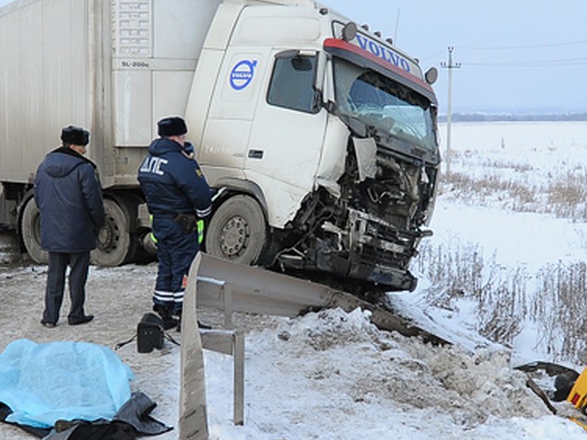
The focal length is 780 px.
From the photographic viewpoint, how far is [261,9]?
849 centimetres

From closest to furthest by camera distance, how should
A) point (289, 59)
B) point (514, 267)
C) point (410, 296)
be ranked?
point (289, 59), point (410, 296), point (514, 267)

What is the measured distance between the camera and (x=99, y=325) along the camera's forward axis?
6834 millimetres

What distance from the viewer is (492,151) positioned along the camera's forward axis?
50.1m

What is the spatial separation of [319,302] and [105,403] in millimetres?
3023

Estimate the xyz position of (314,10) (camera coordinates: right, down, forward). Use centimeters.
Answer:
(22, -213, 804)

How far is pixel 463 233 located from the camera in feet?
52.4

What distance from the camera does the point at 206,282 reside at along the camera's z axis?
5444 mm

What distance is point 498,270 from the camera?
12.0 metres

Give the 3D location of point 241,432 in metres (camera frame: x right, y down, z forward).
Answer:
(-0.27, 1.11, 4.09)

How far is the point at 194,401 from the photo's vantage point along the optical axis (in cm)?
278

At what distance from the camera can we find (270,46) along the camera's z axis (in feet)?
26.8

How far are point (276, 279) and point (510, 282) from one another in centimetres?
578

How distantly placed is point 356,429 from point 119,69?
5.99 meters

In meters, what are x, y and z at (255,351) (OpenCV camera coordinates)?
(-0.28, 0.99, 5.88)

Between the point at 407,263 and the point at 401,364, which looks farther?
the point at 407,263

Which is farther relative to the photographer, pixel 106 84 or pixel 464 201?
pixel 464 201

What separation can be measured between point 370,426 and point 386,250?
150 inches

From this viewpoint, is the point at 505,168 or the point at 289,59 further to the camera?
the point at 505,168

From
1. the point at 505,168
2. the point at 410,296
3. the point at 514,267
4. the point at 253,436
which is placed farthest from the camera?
the point at 505,168

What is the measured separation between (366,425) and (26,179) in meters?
7.77

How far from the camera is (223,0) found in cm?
916

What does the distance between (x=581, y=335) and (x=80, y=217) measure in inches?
217
